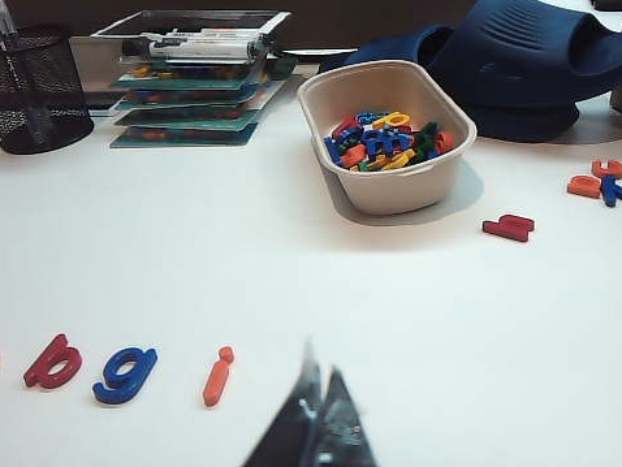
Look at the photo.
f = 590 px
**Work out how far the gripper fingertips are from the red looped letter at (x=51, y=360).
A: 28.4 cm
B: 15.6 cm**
A

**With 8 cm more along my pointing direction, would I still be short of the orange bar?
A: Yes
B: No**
A

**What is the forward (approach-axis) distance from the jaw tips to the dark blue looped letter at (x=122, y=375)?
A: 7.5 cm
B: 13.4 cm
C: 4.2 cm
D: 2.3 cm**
B

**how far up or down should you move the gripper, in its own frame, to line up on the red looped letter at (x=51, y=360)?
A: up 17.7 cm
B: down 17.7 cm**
B

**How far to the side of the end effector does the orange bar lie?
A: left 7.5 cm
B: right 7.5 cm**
A

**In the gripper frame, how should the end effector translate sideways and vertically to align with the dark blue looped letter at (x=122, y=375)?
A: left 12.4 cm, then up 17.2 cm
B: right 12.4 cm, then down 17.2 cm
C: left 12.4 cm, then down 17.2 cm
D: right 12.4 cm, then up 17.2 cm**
C

